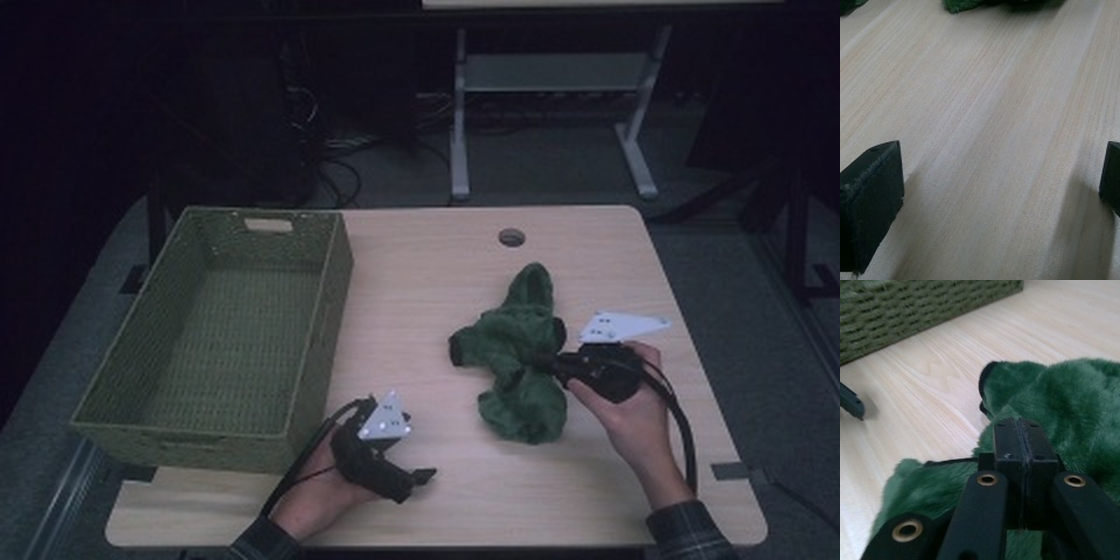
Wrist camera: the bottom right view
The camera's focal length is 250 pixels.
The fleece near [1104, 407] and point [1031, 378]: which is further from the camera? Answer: That would be point [1031, 378].
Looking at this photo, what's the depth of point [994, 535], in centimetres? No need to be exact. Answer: I'd say 5cm.
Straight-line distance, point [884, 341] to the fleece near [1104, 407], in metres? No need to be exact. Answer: Estimated: 0.29m.
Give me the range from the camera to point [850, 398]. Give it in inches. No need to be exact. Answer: Maybe 9in.
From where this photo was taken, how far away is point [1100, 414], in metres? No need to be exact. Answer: Somewhere near 0.14m.
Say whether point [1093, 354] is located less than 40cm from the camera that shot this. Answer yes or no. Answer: Yes.
